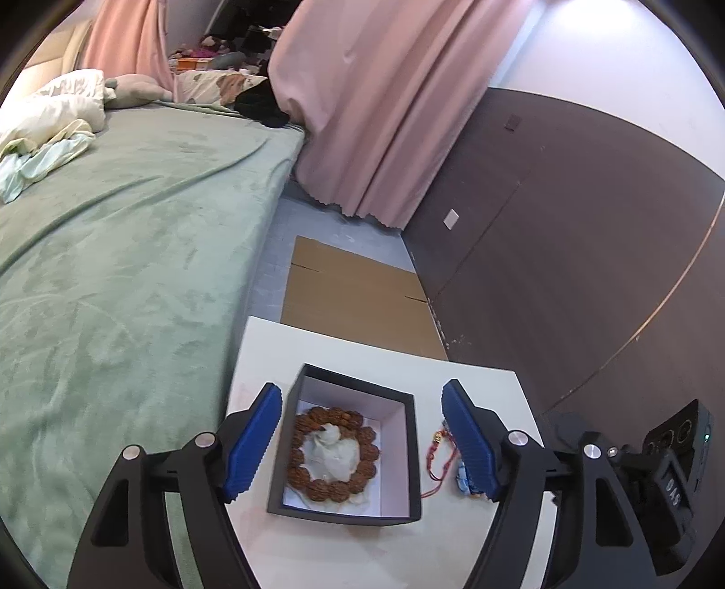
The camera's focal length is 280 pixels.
* **the spot at pixel (332, 210) distance from viewpoint:** 1653 millimetres
* **the spot at pixel (316, 295) distance from lens:** 1062 millimetres
* **range to the spot at pixel (324, 351):** 309 millimetres
